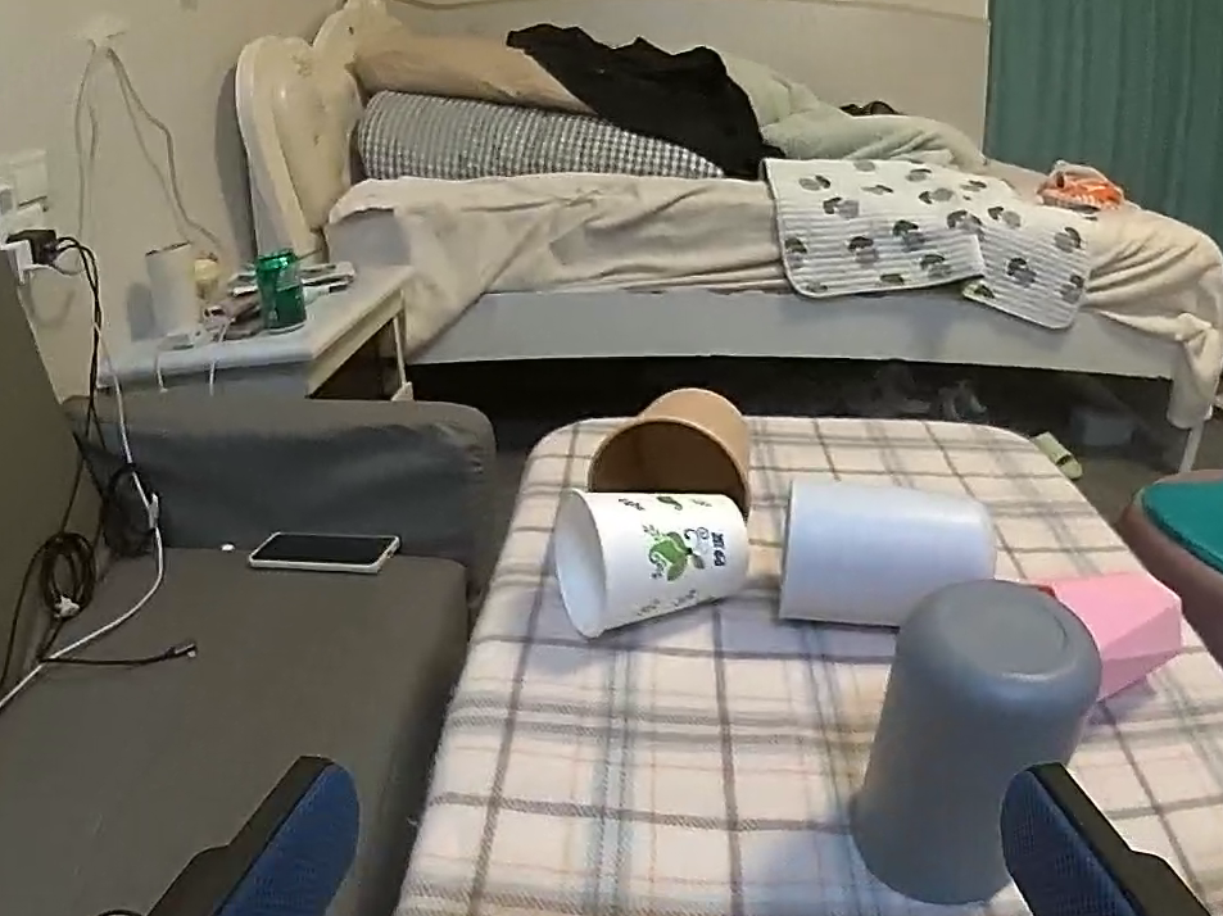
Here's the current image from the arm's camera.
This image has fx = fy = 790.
(1) Is the width of the white cylindrical cup at pixel column 630, row 553 above 8 cm? Return a boolean.
Solution: false
(2) Looking at this picture, how long is the white cylindrical cup at pixel column 630, row 553 (centimeters)?
Solution: 9.9 cm
(3) Along the viewing direction, how far away is the white cylindrical cup at pixel column 630, row 553 (centimeters)?
Solution: 35.6 cm
(4) Measure the white cylindrical cup at pixel column 630, row 553 to the brown paper cup at pixel column 688, row 444, straight line. In centimeters, please.
Solution: 9.5 cm
